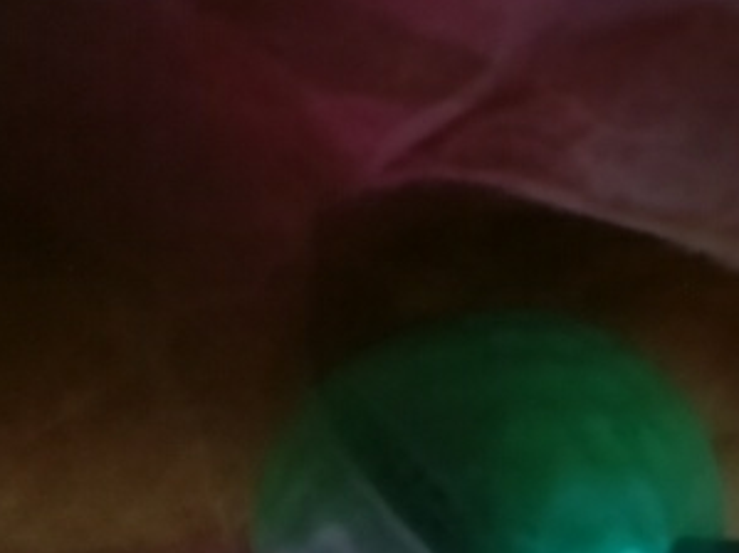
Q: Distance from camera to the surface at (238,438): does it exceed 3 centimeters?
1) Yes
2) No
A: 1
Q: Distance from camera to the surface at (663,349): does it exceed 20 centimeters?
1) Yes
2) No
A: 2
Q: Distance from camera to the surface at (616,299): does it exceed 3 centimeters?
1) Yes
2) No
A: 1
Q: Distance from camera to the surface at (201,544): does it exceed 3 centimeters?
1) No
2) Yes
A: 2
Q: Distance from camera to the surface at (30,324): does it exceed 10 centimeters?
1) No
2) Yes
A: 1
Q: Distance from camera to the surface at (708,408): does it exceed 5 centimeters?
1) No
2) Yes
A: 2
